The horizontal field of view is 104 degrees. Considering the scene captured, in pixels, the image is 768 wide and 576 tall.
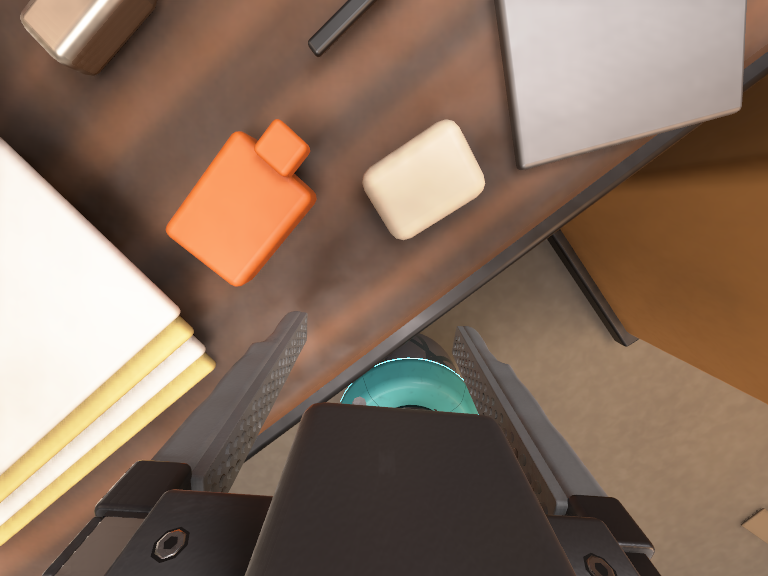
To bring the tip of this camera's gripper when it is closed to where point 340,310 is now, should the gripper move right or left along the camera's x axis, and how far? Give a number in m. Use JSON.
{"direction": "left", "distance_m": 0.027}

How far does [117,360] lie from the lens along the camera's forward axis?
0.552 feet

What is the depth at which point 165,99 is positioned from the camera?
0.163m

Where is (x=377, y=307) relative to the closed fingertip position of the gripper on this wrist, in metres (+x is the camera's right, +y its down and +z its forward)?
(-0.003, -0.012, 0.028)

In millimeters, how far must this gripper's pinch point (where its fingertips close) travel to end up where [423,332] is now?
940

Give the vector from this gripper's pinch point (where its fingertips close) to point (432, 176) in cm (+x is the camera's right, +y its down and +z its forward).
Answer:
(2.7, -8.3, -0.8)

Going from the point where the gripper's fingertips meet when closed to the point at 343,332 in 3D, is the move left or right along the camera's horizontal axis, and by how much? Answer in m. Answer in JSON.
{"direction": "left", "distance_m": 0.025}

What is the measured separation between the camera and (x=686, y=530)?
4.411ft

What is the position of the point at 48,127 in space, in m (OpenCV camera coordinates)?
(-0.185, -0.088, 0.166)

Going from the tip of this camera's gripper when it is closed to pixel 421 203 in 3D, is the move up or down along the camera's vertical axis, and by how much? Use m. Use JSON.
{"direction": "up", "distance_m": 0.070}

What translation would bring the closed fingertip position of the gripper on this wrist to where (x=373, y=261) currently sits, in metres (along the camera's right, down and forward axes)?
(-0.005, -0.041, 0.021)

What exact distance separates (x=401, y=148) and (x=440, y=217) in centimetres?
4.2

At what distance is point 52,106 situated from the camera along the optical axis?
16.4cm

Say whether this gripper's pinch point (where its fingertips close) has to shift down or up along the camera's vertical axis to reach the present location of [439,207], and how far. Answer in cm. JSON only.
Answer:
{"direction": "up", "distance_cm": 6.8}

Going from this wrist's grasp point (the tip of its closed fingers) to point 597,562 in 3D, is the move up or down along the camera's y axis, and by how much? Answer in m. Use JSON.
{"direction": "down", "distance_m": 0.020}

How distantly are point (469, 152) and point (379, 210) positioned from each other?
0.056 metres

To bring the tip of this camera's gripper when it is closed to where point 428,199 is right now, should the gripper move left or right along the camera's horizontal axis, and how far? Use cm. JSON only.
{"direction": "right", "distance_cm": 2.5}

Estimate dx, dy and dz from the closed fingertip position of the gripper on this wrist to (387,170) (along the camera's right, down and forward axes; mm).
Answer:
(3, -86, -9)

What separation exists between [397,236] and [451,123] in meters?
0.063

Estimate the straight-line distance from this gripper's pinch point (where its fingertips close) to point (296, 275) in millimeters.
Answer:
66
